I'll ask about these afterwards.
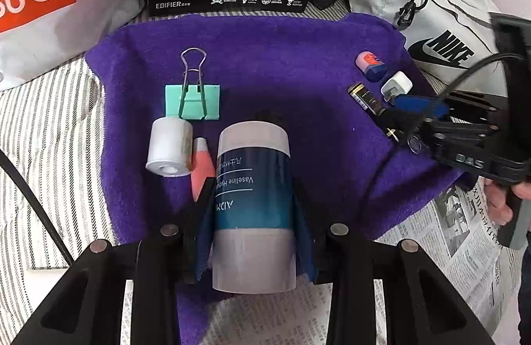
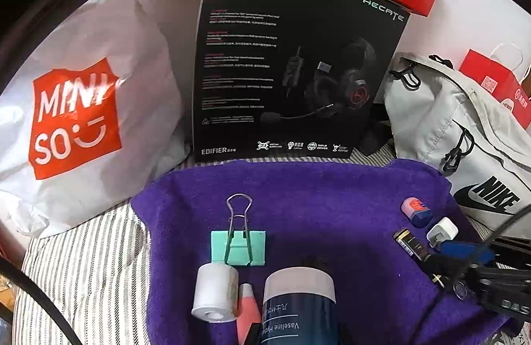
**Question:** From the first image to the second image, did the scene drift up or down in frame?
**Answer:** down

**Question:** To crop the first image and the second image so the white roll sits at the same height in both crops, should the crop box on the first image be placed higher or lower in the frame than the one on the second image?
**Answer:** higher

